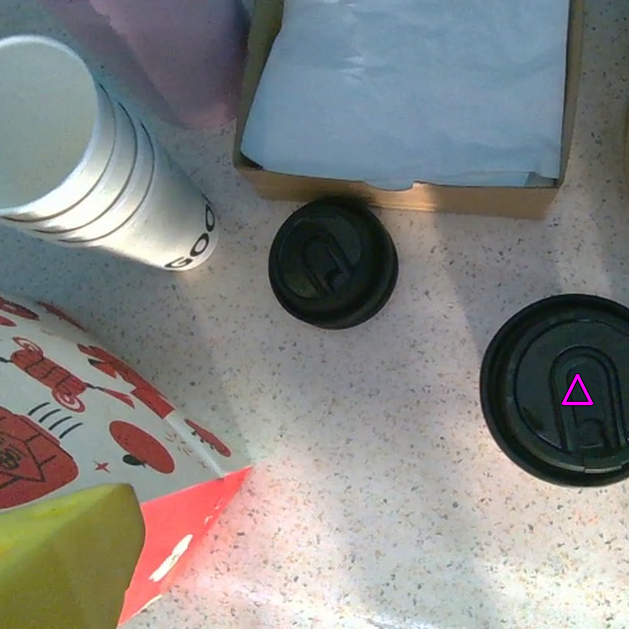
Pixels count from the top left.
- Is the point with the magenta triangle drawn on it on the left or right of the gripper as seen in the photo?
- Right.
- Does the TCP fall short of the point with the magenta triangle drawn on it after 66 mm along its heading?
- Yes.
